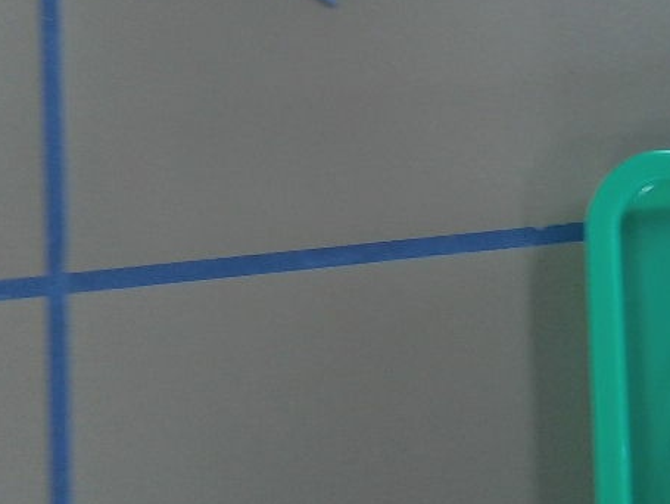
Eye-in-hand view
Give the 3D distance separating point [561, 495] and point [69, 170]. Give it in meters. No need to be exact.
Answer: 0.27 m
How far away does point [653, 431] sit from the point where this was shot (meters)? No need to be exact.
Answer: 0.32 m
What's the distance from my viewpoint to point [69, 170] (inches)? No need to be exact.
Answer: 12 in
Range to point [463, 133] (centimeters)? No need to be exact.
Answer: 32 cm
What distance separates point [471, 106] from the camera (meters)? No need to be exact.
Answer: 0.32 m
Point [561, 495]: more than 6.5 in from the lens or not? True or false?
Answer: True
